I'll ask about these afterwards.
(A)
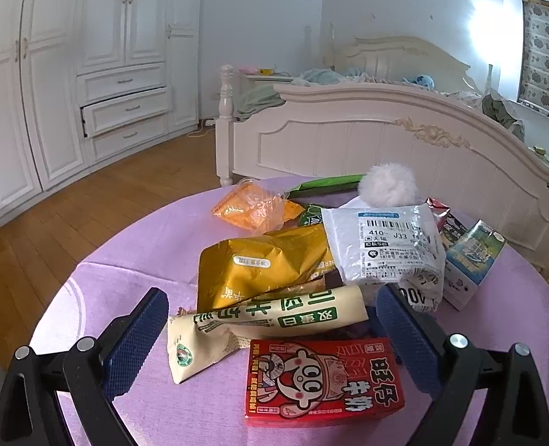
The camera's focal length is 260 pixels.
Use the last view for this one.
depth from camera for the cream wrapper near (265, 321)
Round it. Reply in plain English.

Relative to the camera, the cream wrapper near (265, 321) sits at a depth of 13 centimeters.

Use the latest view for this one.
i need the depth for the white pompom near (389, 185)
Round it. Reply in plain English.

The image puts the white pompom near (389, 185) at a depth of 26 centimeters.

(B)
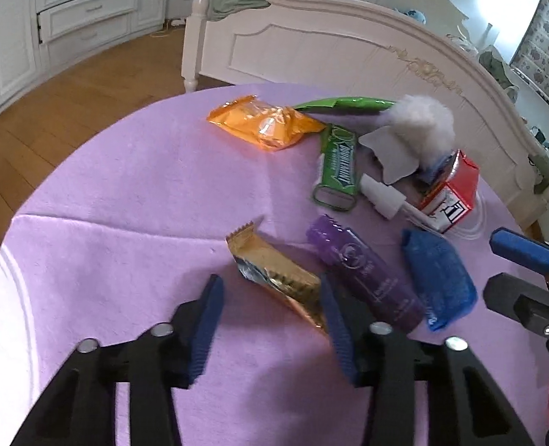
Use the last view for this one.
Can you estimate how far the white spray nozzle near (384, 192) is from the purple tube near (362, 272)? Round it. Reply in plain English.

The direct distance between the purple tube near (362, 272) and the white spray nozzle near (384, 192) works out to 8 centimeters.

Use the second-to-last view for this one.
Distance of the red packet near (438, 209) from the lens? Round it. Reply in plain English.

The estimated depth of the red packet near (438, 209) from the camera is 24 centimeters.

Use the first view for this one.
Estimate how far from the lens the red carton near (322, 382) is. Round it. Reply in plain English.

The camera sees the red carton near (322, 382) at a depth of 12 centimeters.

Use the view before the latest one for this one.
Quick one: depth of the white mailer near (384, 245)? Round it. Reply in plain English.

The white mailer near (384, 245) sits 17 centimeters from the camera.

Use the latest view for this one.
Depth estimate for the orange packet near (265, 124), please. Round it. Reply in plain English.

Measured from the camera, the orange packet near (265, 124) is 18 centimeters away.

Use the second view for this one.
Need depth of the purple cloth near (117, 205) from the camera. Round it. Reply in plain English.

The estimated depth of the purple cloth near (117, 205) from the camera is 13 centimeters.

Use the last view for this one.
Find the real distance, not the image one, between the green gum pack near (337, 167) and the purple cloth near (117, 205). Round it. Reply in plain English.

The straight-line distance between the green gum pack near (337, 167) and the purple cloth near (117, 205) is 14 centimeters.

